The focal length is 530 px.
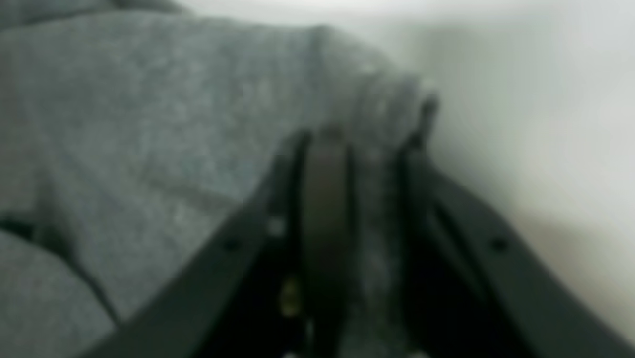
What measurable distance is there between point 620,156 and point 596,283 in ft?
0.081

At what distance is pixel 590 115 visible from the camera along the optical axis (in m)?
0.095

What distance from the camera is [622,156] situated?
0.091 meters

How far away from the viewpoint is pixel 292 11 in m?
0.146

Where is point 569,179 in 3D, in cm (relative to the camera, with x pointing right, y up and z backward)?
(4.9, 0.0, -9.8)

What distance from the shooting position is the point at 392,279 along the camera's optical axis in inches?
3.83

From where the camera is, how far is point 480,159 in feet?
0.365

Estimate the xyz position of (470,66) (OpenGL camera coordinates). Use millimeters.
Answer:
(34, 24, -112)

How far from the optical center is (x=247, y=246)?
8.3cm

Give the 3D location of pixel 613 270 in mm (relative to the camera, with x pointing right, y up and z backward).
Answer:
(56, -17, -93)

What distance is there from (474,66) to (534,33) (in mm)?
14

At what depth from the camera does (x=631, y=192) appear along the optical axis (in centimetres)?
9.0

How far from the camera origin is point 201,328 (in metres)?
0.067

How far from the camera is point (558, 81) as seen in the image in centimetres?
9.9
